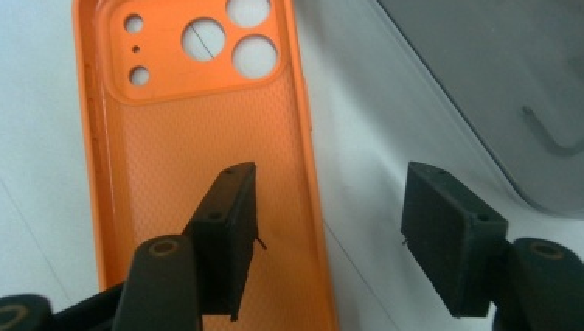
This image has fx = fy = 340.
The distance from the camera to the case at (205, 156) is 12.2 cm.
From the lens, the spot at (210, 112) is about 12.3 cm away.
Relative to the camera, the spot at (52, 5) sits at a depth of 13.7 cm.
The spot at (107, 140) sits 12.4 cm from the camera.
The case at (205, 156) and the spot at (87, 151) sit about 3.9 cm from each other.
